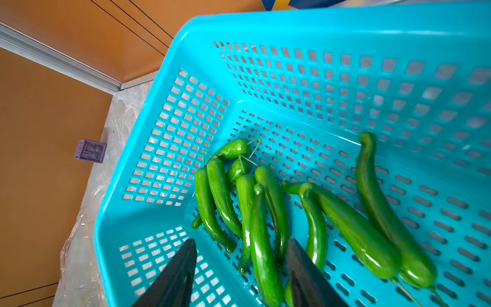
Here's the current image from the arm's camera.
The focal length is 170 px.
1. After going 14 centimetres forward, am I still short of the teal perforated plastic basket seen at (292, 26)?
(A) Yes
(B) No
B
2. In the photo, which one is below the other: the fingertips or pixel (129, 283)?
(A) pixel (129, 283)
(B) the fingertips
A
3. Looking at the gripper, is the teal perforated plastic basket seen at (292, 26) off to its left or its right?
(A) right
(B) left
A
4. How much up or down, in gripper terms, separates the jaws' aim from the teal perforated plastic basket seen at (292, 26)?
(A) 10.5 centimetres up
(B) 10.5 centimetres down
A
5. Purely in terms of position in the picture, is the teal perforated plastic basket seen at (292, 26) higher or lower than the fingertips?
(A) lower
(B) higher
B
